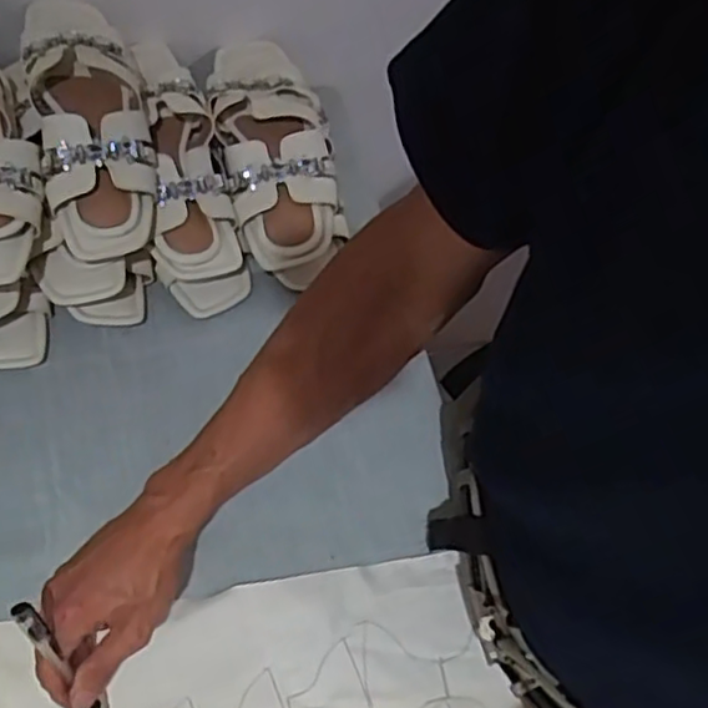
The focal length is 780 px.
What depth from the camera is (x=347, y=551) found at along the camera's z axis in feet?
2.138

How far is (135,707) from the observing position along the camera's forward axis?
55.4 cm

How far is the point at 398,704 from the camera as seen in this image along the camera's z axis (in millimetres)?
601

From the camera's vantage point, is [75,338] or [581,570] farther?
[75,338]

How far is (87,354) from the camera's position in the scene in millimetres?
673

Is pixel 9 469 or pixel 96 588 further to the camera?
pixel 9 469

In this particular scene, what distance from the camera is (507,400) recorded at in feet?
1.394

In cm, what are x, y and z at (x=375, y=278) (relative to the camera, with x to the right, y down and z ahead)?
(0.9, -4.1, 44.5)

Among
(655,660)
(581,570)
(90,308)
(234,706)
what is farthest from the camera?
(90,308)

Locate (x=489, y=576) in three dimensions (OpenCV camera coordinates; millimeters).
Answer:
(87, 153, 553)

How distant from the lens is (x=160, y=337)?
0.706 metres

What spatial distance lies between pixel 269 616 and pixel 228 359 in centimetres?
23.2

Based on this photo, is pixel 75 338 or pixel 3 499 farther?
pixel 75 338

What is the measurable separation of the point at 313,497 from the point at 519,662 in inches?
8.28

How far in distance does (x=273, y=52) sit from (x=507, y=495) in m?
0.527

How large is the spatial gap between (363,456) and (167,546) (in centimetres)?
23.2

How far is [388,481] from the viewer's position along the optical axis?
2.250 ft

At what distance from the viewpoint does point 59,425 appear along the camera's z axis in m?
0.640

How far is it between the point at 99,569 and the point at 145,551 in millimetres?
33

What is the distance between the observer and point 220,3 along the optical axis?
0.808 m

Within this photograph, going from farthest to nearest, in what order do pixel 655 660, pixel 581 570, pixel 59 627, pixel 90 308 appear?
pixel 90 308
pixel 59 627
pixel 581 570
pixel 655 660

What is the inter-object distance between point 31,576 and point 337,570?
0.804ft

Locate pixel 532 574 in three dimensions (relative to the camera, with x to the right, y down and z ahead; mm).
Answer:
(93, 120, 446)
